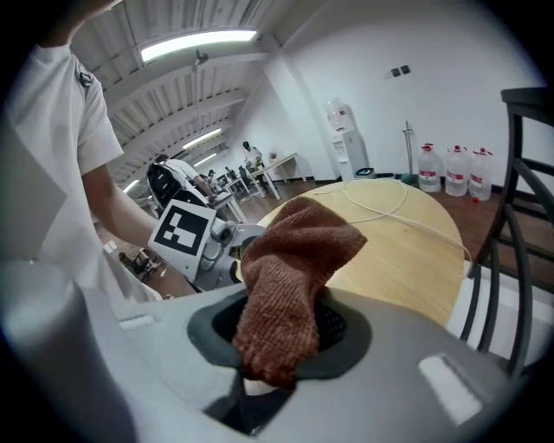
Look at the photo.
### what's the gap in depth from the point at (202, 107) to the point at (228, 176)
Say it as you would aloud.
seven feet

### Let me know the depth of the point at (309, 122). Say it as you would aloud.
seven feet

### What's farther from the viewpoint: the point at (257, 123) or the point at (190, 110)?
the point at (257, 123)

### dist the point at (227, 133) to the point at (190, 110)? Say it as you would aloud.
eight feet

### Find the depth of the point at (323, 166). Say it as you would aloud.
eight feet

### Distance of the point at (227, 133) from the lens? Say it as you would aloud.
fifteen feet

